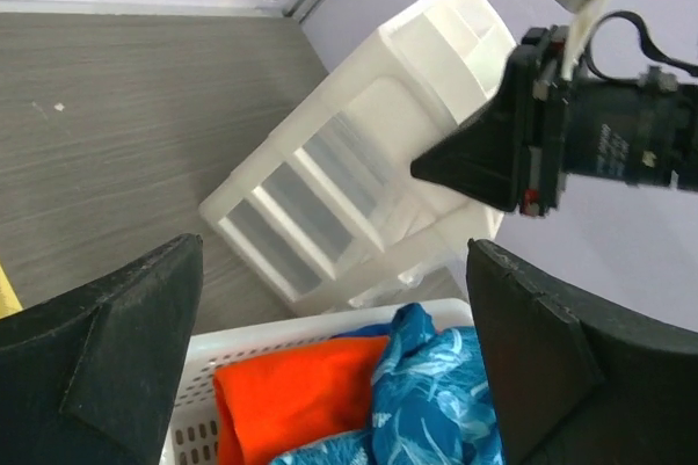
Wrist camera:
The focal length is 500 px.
Q1. Which side of the basket at 220,348 would you tap to send it toward the middle of the picture, left or right?
A1. left

Q2. Of two statements, 'the basket at 220,348 is left of the centre' and 'the basket at 220,348 is right of the centre', which is false, the second or the first?
A2. the second

